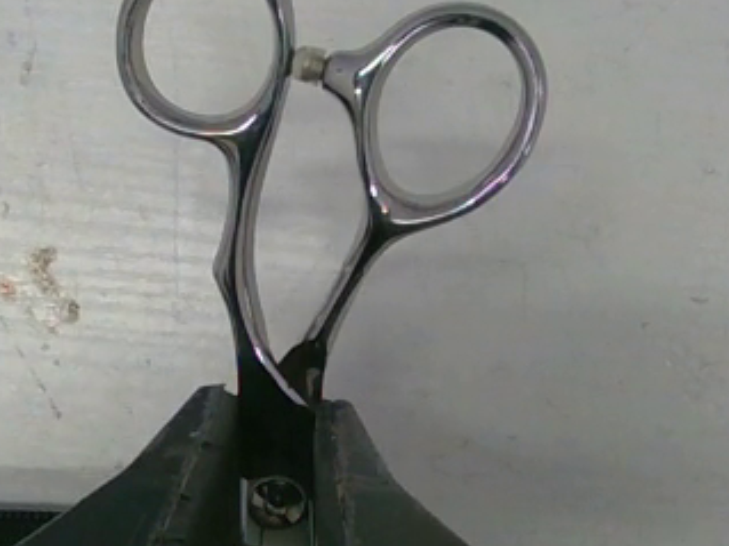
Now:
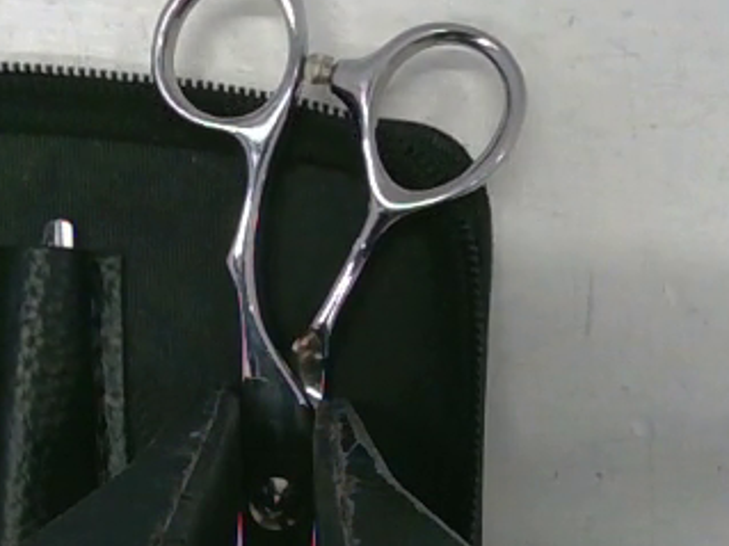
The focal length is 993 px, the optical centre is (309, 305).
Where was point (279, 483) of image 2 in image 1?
moved
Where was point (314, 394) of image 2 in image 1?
moved
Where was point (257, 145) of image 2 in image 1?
moved
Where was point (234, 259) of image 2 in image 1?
moved
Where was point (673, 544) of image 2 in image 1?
out of view
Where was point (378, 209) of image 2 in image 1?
moved
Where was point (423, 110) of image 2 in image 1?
hidden
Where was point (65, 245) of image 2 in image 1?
out of view
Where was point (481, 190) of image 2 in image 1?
out of view
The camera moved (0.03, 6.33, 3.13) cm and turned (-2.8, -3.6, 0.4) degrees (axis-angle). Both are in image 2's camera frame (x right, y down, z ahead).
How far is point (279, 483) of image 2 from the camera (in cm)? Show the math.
In image 1: it moved, so can't triangulate
Estimated depth ~ 15.0 cm
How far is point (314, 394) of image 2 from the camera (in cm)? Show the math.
In image 1: it moved, so can't triangulate
Estimated depth ~ 14.9 cm
